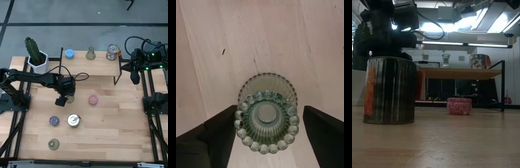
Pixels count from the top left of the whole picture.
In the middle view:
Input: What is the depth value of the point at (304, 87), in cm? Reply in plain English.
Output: Somewhere near 17.8cm.
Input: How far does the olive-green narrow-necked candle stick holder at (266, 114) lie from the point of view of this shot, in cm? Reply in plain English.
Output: Roughly 9.5cm.
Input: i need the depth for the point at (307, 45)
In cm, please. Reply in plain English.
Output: 17.7cm from the camera.
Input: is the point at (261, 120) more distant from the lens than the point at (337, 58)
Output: No.
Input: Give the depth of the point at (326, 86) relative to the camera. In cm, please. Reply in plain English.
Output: I'd say 17.7cm.
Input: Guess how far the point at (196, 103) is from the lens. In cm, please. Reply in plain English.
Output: Close to 18.5cm.
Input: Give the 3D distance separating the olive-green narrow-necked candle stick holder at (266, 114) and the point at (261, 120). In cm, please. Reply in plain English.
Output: Roughly 0.5cm.
